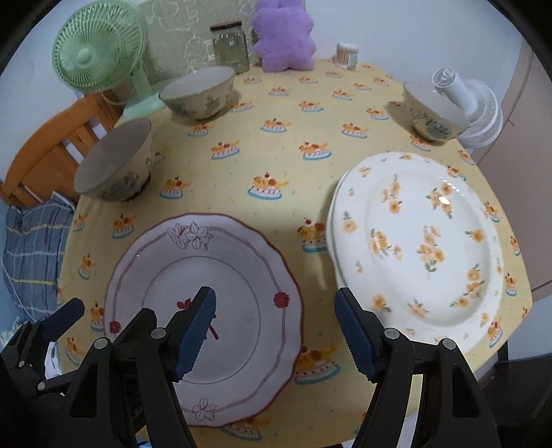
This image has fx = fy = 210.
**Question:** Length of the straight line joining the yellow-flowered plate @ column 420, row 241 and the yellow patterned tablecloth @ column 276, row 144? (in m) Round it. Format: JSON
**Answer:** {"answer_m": 0.20}

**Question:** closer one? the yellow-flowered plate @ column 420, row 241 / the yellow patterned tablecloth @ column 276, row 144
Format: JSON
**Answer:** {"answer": "yellow-flowered plate"}

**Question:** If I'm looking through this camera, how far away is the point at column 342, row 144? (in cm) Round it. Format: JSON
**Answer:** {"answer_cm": 25}

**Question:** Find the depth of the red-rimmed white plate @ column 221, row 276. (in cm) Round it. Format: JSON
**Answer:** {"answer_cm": 18}

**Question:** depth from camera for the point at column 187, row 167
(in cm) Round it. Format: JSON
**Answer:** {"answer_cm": 25}

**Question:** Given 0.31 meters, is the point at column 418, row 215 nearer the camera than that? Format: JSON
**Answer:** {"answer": true}

